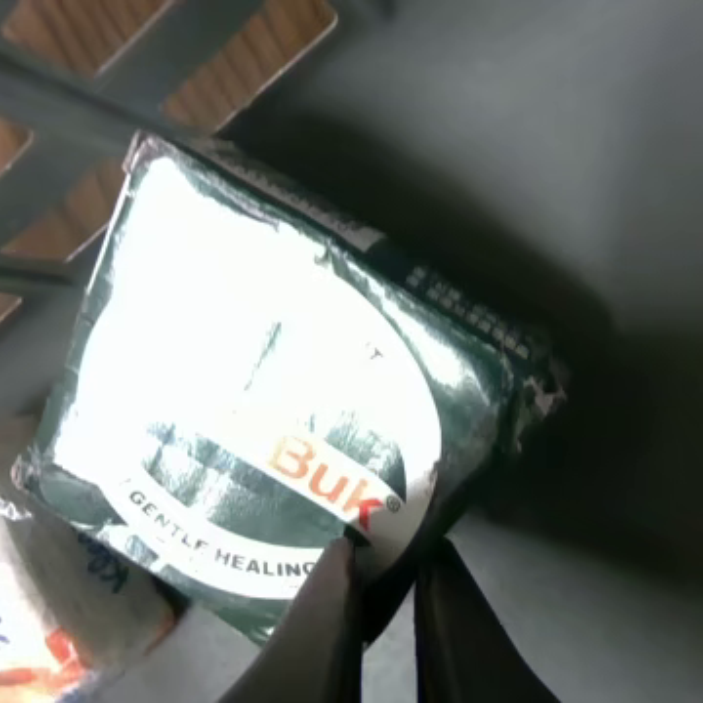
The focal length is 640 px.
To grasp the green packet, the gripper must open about 6.0 centimeters.
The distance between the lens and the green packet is 8.5 centimeters.
